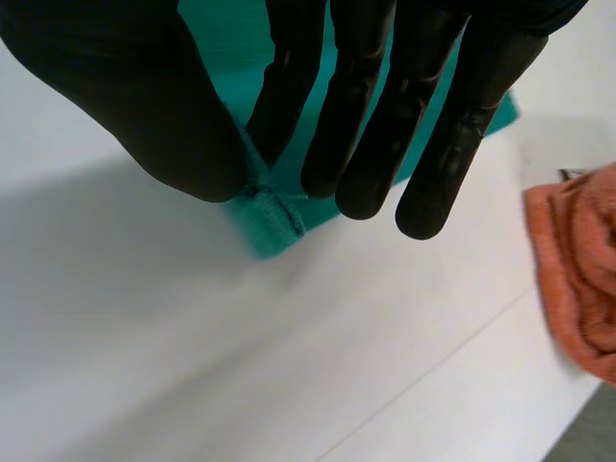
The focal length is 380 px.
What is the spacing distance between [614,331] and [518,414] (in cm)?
10.6

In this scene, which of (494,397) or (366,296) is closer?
(366,296)

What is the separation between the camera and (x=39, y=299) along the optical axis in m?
0.166

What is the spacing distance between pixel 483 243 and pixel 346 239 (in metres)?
0.138

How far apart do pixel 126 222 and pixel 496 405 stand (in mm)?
297

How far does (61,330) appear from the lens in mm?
169

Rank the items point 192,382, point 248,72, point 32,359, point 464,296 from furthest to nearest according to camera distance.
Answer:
point 464,296 → point 248,72 → point 192,382 → point 32,359

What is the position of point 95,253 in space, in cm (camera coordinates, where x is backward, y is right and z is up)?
(-17.9, -9.9, -1.2)

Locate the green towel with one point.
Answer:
(269, 217)

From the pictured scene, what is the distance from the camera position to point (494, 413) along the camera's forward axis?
29.2 cm

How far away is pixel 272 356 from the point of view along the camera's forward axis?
0.214 meters

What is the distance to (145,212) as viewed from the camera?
7.55 inches

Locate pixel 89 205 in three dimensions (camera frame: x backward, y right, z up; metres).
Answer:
(-0.180, -0.103, 0.011)

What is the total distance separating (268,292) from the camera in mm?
217

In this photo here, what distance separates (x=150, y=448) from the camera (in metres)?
0.181

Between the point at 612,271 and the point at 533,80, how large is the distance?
20.6cm

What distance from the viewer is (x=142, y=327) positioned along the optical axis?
0.185 meters

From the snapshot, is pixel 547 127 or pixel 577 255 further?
pixel 547 127
